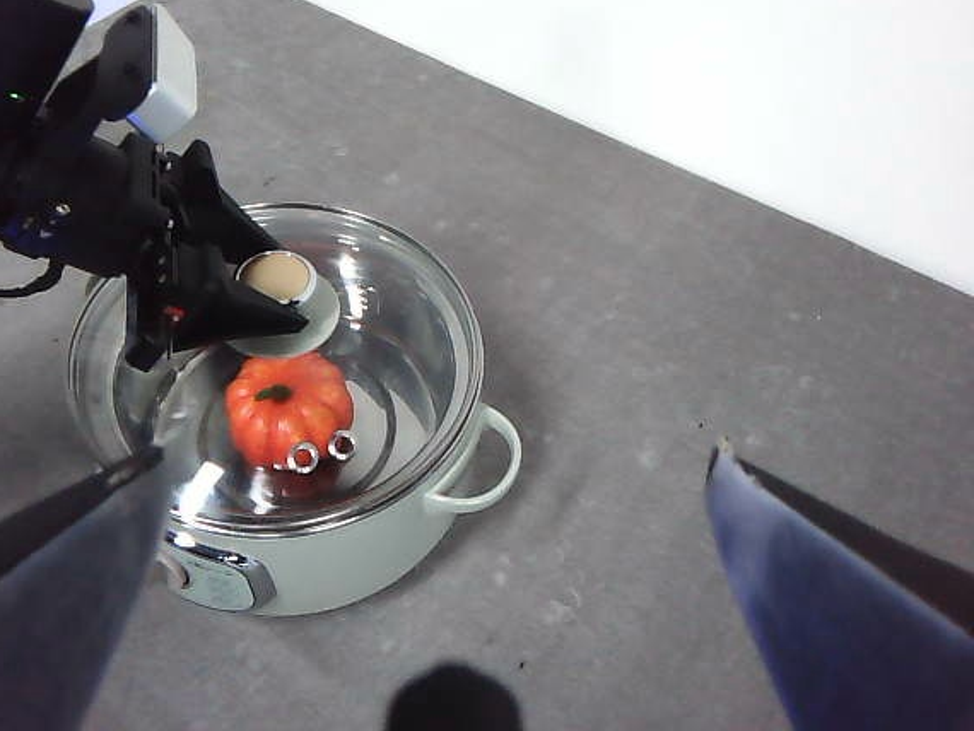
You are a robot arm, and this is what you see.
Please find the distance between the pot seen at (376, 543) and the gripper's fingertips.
Close to 31.6 cm.
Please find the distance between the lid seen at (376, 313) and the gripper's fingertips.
Close to 42.2 cm.
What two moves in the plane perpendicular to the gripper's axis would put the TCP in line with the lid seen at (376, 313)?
Go 4.5 cm left and 12.4 cm down.
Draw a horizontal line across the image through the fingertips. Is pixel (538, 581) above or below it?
In the image, pixel (538, 581) is below the fingertips.
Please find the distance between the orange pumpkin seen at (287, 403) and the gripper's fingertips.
Close to 35.7 cm.
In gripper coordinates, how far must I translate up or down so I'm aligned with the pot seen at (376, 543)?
Move the gripper 20.1 cm down.
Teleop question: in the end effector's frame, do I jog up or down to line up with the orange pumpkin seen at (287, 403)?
Move down.
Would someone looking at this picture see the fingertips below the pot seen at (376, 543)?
No.
